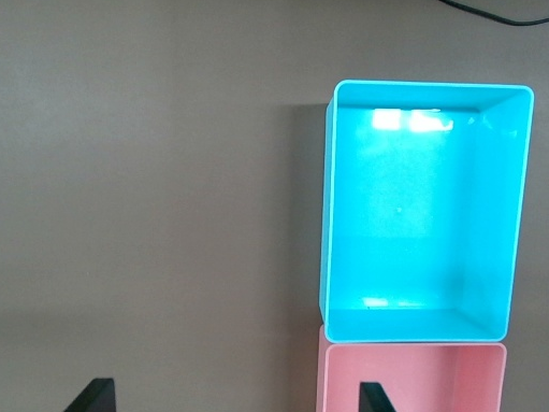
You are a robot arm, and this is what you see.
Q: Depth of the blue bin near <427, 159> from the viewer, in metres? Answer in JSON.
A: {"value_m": 0.599}
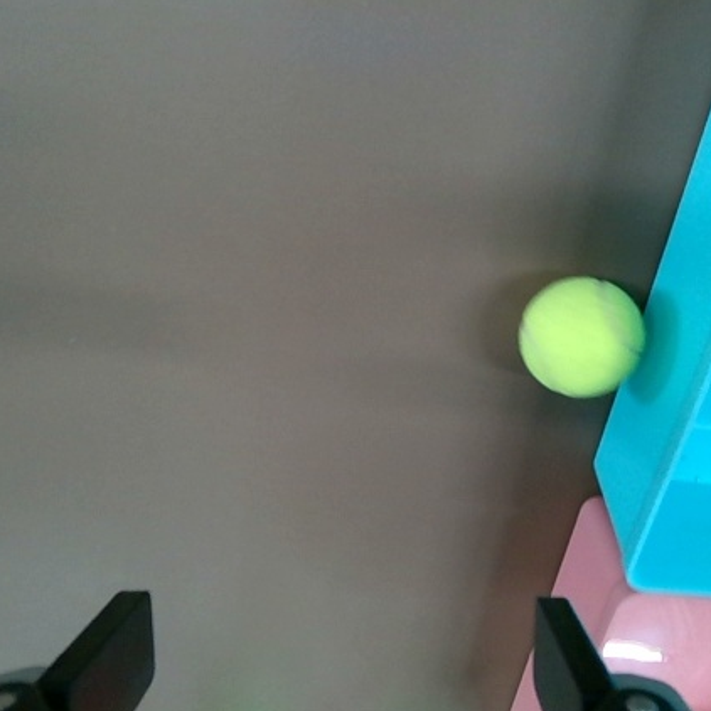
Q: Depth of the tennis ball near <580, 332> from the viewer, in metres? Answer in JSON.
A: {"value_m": 0.361}
